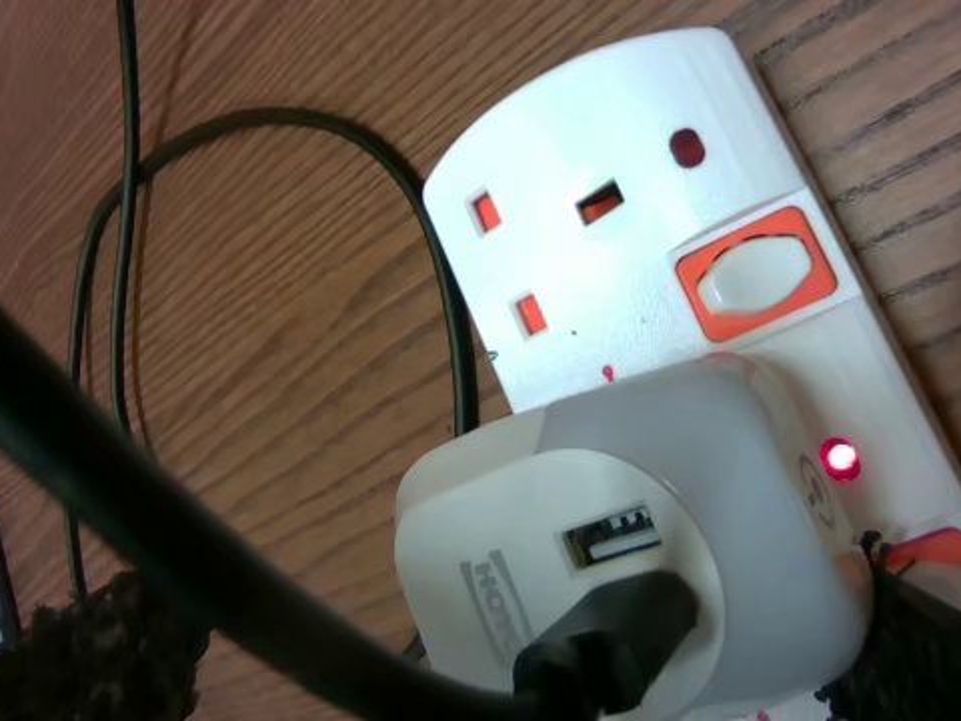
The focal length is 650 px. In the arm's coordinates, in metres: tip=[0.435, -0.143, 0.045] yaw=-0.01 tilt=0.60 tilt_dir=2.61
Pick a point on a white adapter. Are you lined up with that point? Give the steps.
White adapter: pixel (613, 523)
Where the gripper would land, going straight down: (523, 596)
Offset right in the image ~ 0.015 m
Offset up in the image ~ 0.015 m
Image right, in the arm's axes = (cos(yaw), sin(yaw)) = (cos(-0.01), sin(-0.01)) = (1.000, -0.010)
Image up, in the arm's axes = (-sin(yaw), cos(yaw)) = (0.010, 1.000)
Move = offset right * image right + offset up * image up = 0.015 * (1.000, -0.010) + 0.015 * (0.010, 1.000) = (0.015, 0.015) m
New position = tip + move = (0.435, -0.143) + (0.015, 0.015) = (0.450, -0.128) m
Distance to move = sqrt(0.015**2 + 0.015**2) = 0.021 m
Lined up (within 0.02 m)? 0.021 >= 0.02, so no
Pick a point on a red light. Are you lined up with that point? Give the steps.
Red light: pixel (841, 459)
Where the gripper would land, going straight down: (523, 596)
Offset right in the image ~ 0.038 m
Offset up in the image ~ 0.018 m
Image right, in the arm's axes = (cos(yaw), sin(yaw)) = (cos(-0.01), sin(-0.01)) = (1.000, -0.010)
Image up, in the arm's axes = (-sin(yaw), cos(yaw)) = (0.010, 1.000)
Move = offset right * image right + offset up * image up = 0.038 * (1.000, -0.010) + 0.018 * (0.010, 1.000) = (0.038, 0.018) m
New position = tip + move = (0.435, -0.143) + (0.038, 0.018) = (0.473, -0.125) m
Distance to move = sqrt(0.038**2 + 0.018**2) = 0.042 m
Lined up (within 0.02 m)? 0.042 >= 0.02, so no
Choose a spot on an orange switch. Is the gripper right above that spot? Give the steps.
Orange switch: pixel (751, 281)
Where the gripper would land, going straight down: (523, 596)
Offset right in the image ~ 0.024 m
Offset up in the image ~ 0.045 m
Image right, in the arm's axes = (cos(yaw), sin(yaw)) = (cos(-0.01), sin(-0.01)) = (1.000, -0.010)
Image up, in the arm's axes = (-sin(yaw), cos(yaw)) = (0.010, 1.000)
Move = offset right * image right + offset up * image up = 0.024 * (1.000, -0.010) + 0.045 * (0.010, 1.000) = (0.024, 0.045) m
New position = tip + move = (0.435, -0.143) + (0.024, 0.045) = (0.459, -0.098) m
Distance to move = sqrt(0.024**2 + 0.045**2) = 0.051 m
Lined up (within 0.02 m)? 0.051 >= 0.02, so no
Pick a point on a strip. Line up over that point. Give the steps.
Strip: pixel (693, 221)
Where the gripper would land, going straight down: (523, 596)
Offset right in the image ~ 0.013 m
Offset up in the image ~ 0.055 m
Image right, in the arm's axes = (cos(yaw), sin(yaw)) = (cos(-0.01), sin(-0.01)) = (1.000, -0.010)
Image up, in the arm's axes = (-sin(yaw), cos(yaw)) = (0.010, 1.000)
Move = offset right * image right + offset up * image up = 0.013 * (1.000, -0.010) + 0.055 * (0.010, 1.000) = (0.014, 0.055) m
New position = tip + move = (0.435, -0.143) + (0.014, 0.055) = (0.449, -0.088) m
Distance to move = sqrt(0.014**2 + 0.055**2) = 0.057 m
Lined up to begin with (within 0.02 m)? 0.057 >= 0.02, so no
